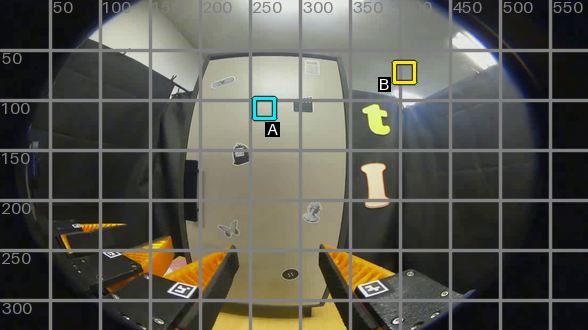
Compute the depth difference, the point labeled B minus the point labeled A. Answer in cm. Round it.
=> Around 153 cm, I think.
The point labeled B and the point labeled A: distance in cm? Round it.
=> Roughly 286 cm.
